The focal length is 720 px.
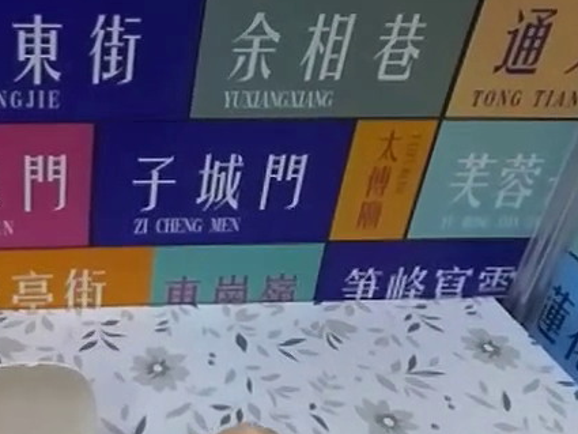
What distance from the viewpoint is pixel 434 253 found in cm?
105.2

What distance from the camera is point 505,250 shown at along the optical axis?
1.086 metres

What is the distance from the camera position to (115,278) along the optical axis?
0.895m

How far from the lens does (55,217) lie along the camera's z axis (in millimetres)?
826

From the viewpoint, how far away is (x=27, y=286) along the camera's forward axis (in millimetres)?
855

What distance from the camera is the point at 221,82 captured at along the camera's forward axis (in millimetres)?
811

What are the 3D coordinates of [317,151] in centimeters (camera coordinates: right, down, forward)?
(2.9, -7.8, 90.7)

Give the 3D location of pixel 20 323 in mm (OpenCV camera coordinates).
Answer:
(-325, 131, 838)

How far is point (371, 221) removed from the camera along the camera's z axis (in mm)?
984

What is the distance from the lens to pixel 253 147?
0.876 metres

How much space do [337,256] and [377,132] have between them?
17.2 centimetres

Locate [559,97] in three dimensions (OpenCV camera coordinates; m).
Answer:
(0.302, -0.137, 0.972)

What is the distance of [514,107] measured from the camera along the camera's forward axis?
960 millimetres
